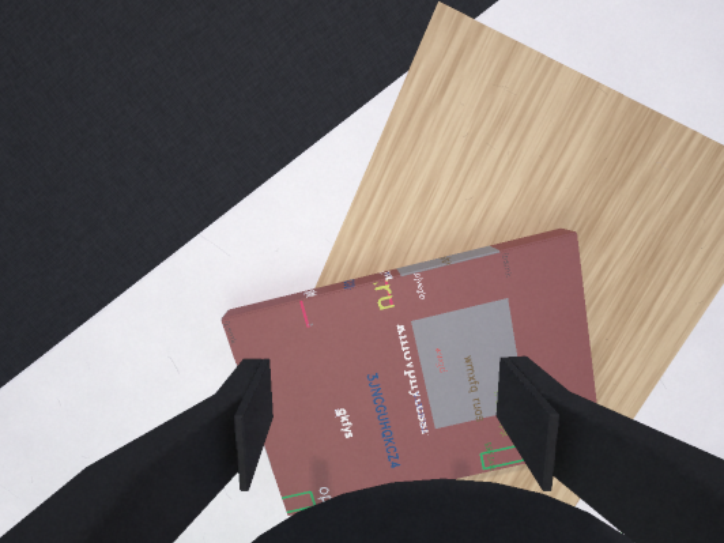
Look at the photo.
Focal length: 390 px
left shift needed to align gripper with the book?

no

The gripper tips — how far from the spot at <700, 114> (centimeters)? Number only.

24.7

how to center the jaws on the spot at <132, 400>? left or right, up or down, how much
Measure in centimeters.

left: 15.6; down: 7.5

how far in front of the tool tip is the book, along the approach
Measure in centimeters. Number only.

10.1

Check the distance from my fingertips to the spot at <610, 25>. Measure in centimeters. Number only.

23.1

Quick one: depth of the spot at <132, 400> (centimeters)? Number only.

25.7

